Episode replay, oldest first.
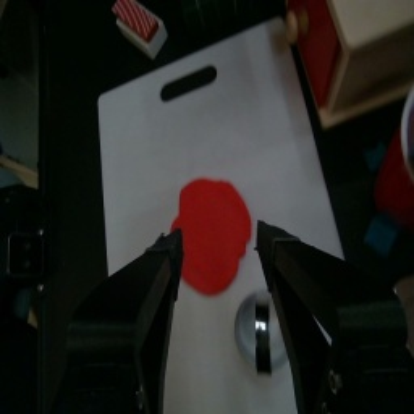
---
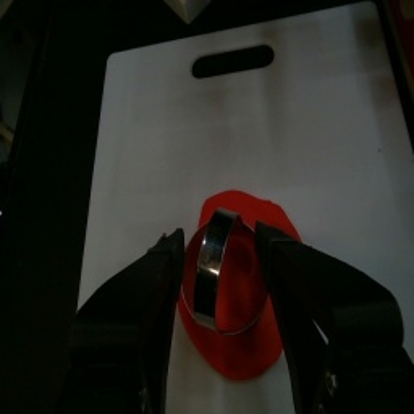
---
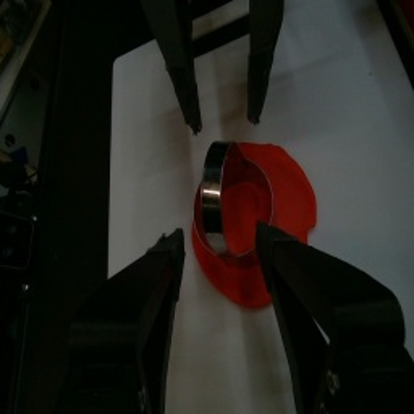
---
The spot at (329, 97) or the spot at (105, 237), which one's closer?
spot at (329, 97)
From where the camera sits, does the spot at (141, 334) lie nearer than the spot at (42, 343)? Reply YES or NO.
YES
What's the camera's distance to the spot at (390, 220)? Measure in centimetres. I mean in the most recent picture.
17.7
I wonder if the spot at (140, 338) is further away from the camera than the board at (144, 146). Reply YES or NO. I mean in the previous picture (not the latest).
NO
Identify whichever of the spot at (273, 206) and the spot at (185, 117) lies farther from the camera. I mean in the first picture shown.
spot at (185, 117)
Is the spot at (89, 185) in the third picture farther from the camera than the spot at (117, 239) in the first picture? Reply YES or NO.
NO
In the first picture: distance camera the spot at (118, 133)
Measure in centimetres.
36.4
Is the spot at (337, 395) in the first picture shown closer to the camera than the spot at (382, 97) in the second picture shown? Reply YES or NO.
YES
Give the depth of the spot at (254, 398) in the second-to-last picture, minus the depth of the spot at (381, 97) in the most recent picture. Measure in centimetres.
-3.1
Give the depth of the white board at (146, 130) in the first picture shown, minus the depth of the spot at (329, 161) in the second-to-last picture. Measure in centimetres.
14.3
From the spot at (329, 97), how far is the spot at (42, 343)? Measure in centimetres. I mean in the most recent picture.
31.5
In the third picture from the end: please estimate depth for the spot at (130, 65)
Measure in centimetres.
38.3
